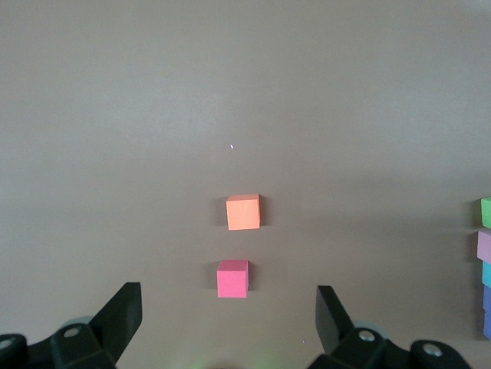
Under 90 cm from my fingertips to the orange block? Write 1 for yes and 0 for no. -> 1
